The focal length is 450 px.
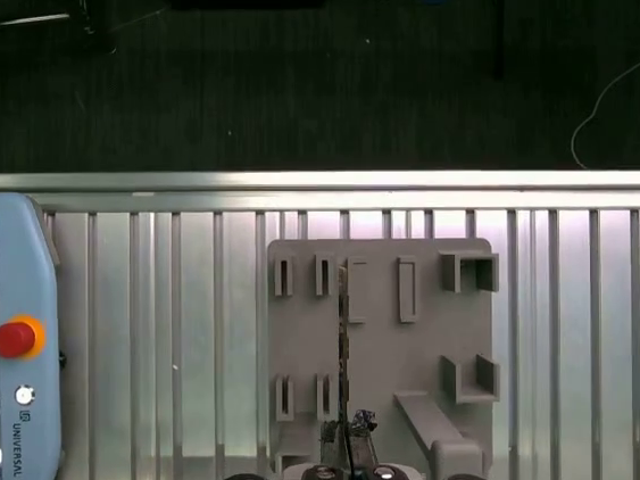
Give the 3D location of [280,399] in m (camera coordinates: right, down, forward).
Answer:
(-0.035, 0.140, 0.389)

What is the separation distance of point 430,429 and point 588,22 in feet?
4.615

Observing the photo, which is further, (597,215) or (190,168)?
(190,168)

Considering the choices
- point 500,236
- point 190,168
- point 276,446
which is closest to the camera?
point 276,446

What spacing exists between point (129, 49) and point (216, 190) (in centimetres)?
103.6

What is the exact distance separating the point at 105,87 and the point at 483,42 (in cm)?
106.0

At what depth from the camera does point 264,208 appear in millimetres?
423

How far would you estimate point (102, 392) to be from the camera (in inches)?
16.31

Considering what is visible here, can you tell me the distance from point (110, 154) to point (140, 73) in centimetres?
23.7

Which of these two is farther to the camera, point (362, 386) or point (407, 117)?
point (407, 117)

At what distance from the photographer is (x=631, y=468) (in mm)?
422

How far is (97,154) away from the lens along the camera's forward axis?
4.052ft

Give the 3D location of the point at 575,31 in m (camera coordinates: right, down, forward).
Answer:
(0.726, -0.592, 1.288)

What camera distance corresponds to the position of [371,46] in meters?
1.262

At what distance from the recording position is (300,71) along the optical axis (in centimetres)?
125.2

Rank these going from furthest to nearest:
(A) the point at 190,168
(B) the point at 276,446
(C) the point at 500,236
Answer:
(A) the point at 190,168 > (C) the point at 500,236 > (B) the point at 276,446

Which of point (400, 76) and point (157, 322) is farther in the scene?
point (400, 76)

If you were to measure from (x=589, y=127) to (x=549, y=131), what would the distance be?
0.385ft

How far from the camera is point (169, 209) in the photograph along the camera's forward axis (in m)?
0.422

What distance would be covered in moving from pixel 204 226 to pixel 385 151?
90.7cm

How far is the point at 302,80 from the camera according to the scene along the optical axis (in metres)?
1.251

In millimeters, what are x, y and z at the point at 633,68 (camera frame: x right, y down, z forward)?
(894, -487, 1291)

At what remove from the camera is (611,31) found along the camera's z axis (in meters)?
1.292
